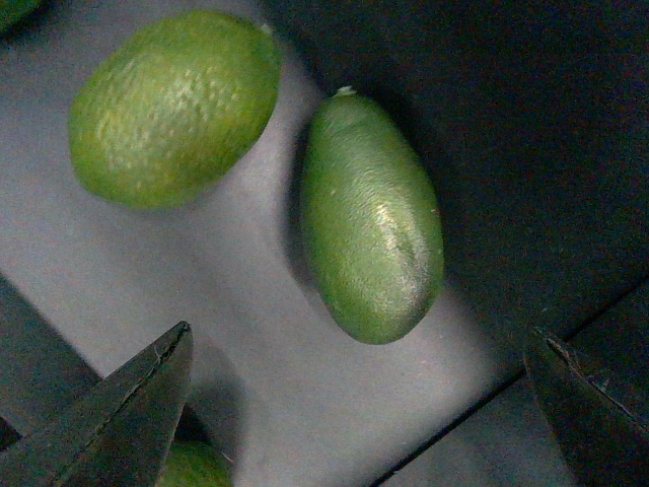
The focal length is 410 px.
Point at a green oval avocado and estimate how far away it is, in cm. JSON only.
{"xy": [370, 218], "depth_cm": 13.7}
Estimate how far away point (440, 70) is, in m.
0.181
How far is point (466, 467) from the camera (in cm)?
22.2
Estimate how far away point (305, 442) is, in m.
0.208
